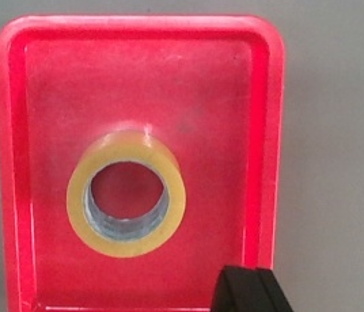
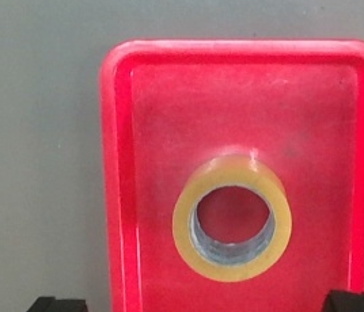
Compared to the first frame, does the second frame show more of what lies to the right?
No
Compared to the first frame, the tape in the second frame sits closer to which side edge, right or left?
Right
